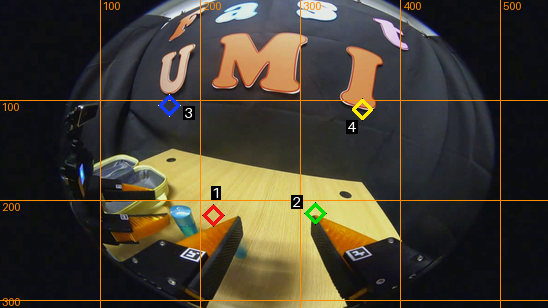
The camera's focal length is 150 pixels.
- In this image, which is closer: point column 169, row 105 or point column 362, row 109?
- point column 362, row 109
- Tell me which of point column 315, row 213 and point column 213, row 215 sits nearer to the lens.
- point column 213, row 215
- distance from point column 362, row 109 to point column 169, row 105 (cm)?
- 88.7 centimetres
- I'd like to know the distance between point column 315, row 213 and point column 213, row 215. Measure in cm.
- 30.5 centimetres
